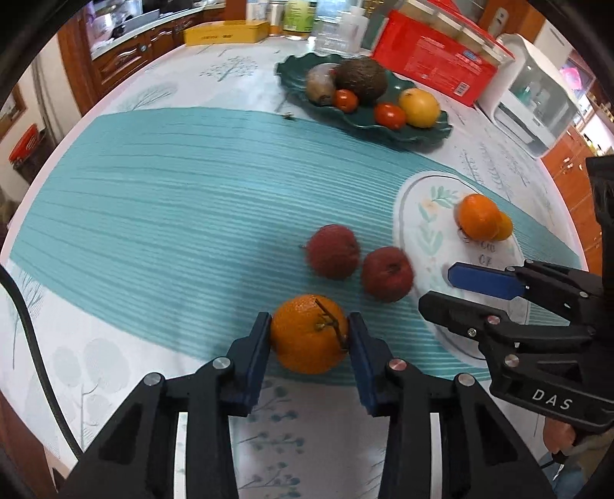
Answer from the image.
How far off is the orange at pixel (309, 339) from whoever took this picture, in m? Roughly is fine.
0.10 metres

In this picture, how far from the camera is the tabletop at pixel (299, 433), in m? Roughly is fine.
0.11 metres

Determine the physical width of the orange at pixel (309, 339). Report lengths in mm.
35 millimetres

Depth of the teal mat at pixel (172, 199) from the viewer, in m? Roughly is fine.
0.15 metres

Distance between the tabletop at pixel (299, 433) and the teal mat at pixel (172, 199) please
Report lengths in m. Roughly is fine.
0.18 metres

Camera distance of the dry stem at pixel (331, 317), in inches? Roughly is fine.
4 inches

